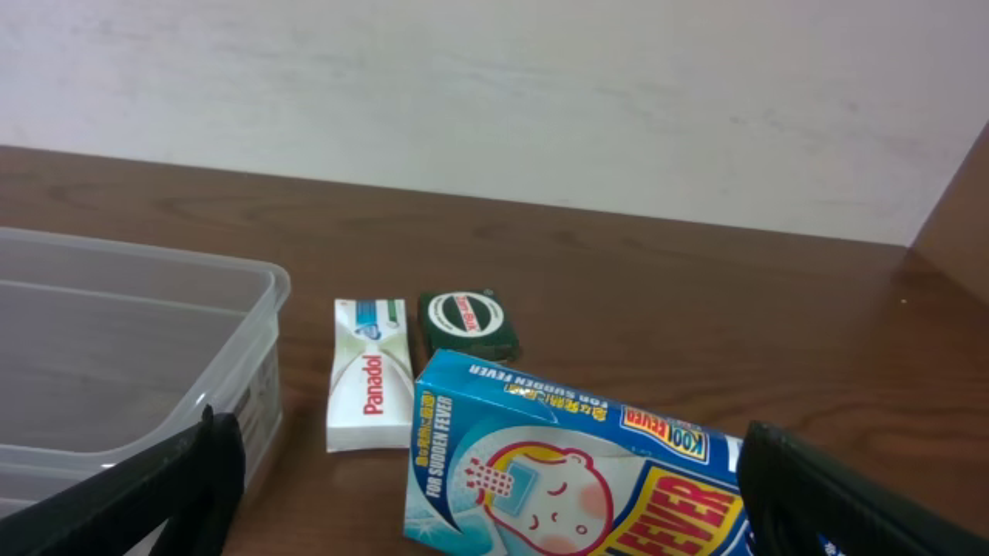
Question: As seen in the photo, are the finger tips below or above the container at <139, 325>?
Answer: below

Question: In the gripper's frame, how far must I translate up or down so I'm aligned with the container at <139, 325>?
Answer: down: 7.5 centimeters

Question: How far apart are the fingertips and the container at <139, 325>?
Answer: approx. 28.3 centimeters

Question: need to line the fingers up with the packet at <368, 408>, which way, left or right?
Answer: left

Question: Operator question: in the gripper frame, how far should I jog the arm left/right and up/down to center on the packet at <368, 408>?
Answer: left: 6.9 centimeters, down: 11.3 centimeters

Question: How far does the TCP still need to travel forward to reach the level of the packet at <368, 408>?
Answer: approx. 15.2 centimeters

